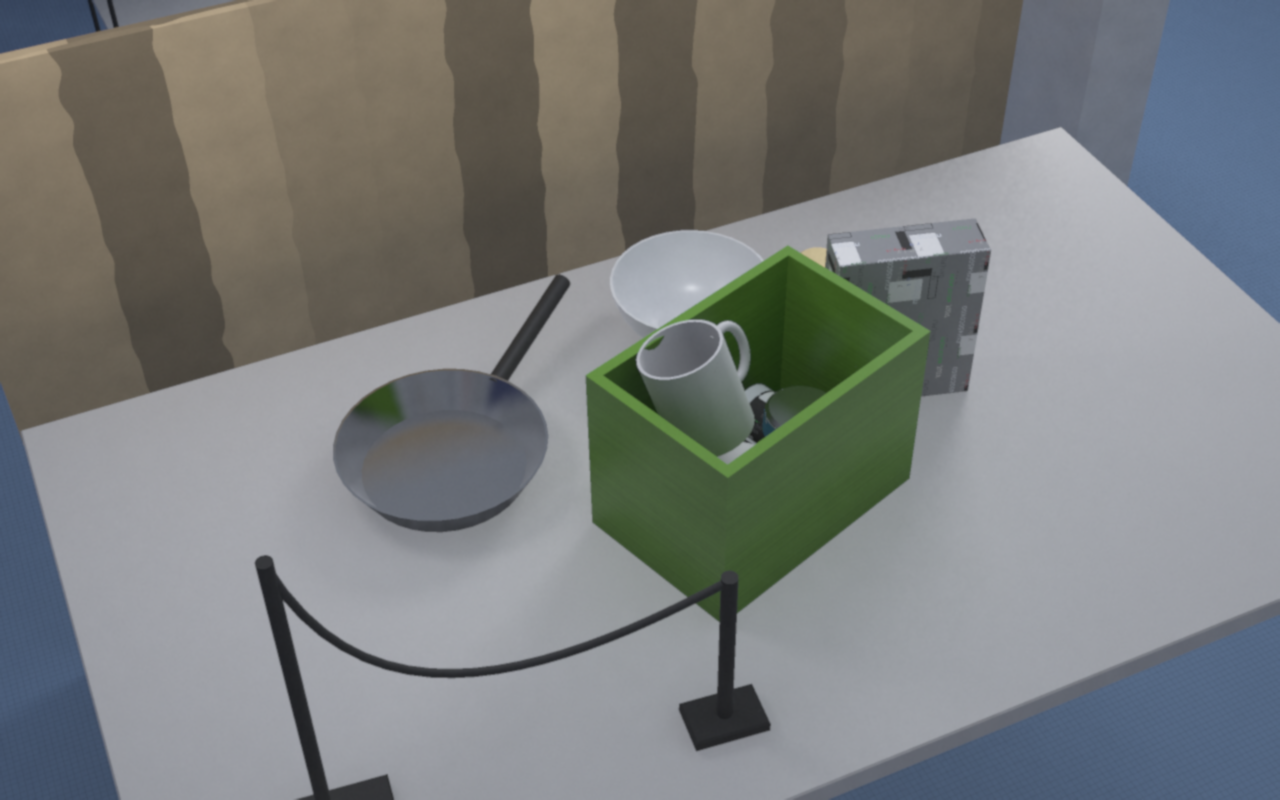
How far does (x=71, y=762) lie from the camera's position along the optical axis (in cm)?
239.1

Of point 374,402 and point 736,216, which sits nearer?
point 374,402

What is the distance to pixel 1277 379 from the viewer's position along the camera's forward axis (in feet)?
6.625

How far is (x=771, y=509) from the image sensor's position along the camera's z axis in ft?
5.597

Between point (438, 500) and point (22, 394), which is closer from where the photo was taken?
point (438, 500)

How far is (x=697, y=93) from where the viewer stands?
2.274 meters

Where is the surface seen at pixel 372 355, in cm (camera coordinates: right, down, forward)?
(-32.5, -5.4, 206.9)

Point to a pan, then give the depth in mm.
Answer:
(447, 439), 1957 mm

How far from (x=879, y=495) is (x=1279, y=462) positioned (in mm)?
462

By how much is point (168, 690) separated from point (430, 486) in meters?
0.365

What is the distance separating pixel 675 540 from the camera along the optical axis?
5.727 feet

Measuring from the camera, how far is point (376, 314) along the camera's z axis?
89.91 inches

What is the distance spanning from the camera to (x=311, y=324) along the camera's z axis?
88.50 inches

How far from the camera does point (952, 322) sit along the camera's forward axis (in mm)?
1929

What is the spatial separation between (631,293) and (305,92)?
459 millimetres

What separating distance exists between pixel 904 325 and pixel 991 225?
0.535 m

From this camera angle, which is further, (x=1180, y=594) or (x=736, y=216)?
(x=736, y=216)

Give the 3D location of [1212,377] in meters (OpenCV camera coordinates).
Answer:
(0.681, -0.027, 2.023)
